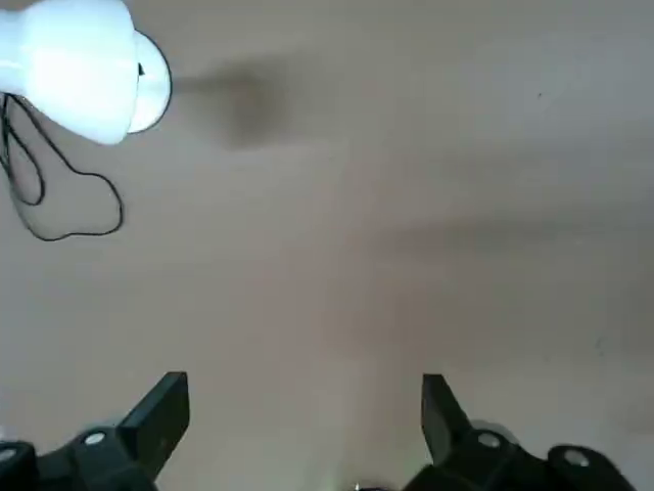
Input: How much distance separates the camera from the surface at column 591, row 262 (meters)? No need to be exact. Tell me briefly.
Output: 0.59 metres, roughly.
Input: Could you figure out which of the surface at column 30, row 363 and the surface at column 211, row 32 is farther away? Tell me briefly.
Output: The surface at column 30, row 363 is the farther one.
Input: What's the distance from my viewpoint to the surface at column 482, row 122 (meters)? No need to be exact. Tell me briefly.
Output: I'd say 0.55 metres.
Input: From this vantage point, how far off is the surface at column 403, row 186 (meters)? No need to be exact. Tell me briefly.
Output: It's about 0.58 metres away.
